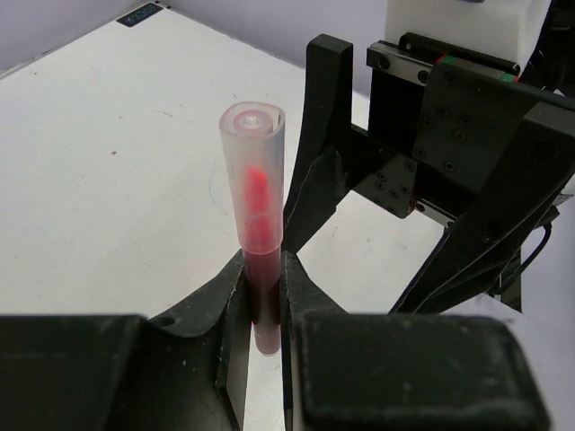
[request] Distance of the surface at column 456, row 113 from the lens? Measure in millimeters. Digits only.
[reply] 142
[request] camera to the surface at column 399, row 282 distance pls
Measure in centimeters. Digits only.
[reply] 47.2
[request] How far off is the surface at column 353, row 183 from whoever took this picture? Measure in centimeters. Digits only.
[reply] 22.4
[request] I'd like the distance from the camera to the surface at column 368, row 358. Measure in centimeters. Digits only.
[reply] 3.2
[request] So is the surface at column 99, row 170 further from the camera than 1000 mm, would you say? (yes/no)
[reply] no
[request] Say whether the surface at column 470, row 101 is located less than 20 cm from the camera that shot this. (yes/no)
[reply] yes
